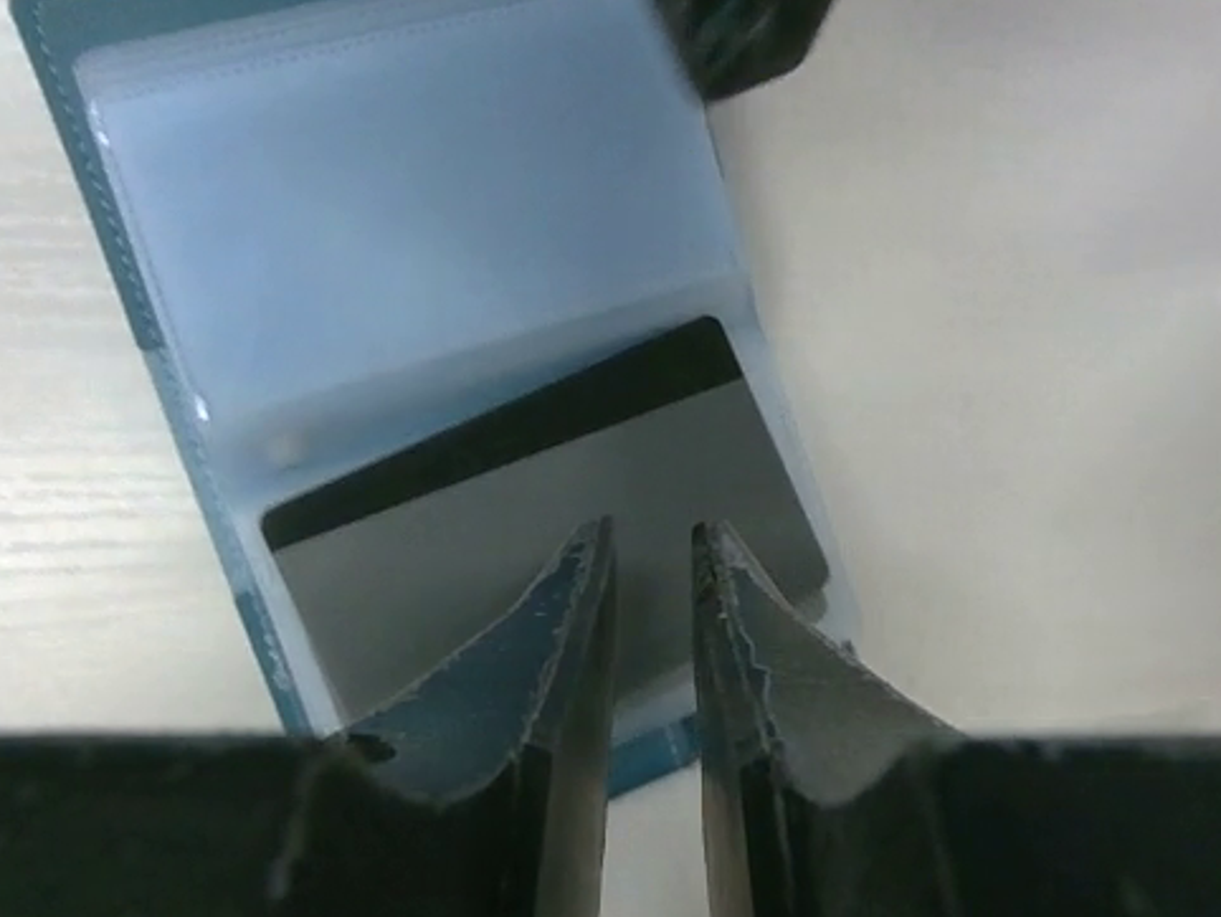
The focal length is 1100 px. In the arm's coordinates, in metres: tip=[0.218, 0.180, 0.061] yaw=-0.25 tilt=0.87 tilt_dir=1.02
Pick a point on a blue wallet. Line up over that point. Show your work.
Blue wallet: at (381, 110)
Where the gripper would land: (579, 500)
Offset right in the image ≈ -0.032 m
Offset up in the image ≈ 0.063 m
Image right, in the arm's axes = (cos(yaw), sin(yaw)) = (cos(-0.25), sin(-0.25)) = (0.969, -0.247)
Image up, in the arm's axes = (-sin(yaw), cos(yaw)) = (0.247, 0.969)
Move = offset right × image right + offset up × image up = -0.032 × (0.969, -0.247) + 0.063 × (0.247, 0.969) = (-0.015, 0.069) m
New position = tip + move = (0.218, 0.180) + (-0.015, 0.069) = (0.203, 0.249) m
Distance to move = √((-0.015)² + 0.069²) = 0.071 m
Lined up before the move (within 0.02 m)? 0.071 ≥ 0.02, so no
